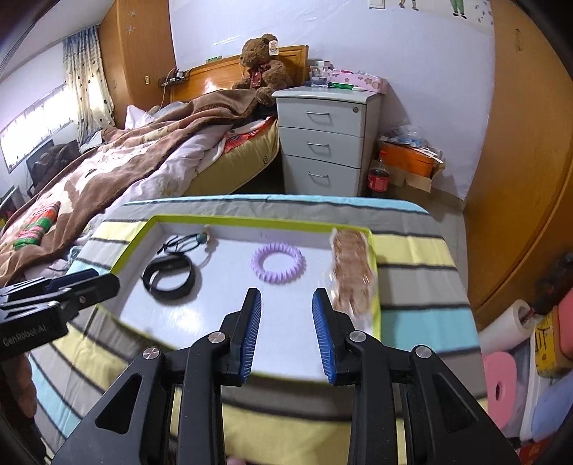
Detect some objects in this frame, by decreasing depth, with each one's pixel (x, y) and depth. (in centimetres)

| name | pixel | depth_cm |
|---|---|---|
| wooden bed | [221, 74] | 125.6 |
| orange box | [406, 158] | 89.1 |
| brown teddy bear | [266, 74] | 82.9 |
| grey drawer cabinet | [327, 136] | 81.8 |
| purple coiled hair tie | [259, 256] | 23.4 |
| black wristband | [172, 261] | 22.3 |
| white tray | [287, 346] | 16.8 |

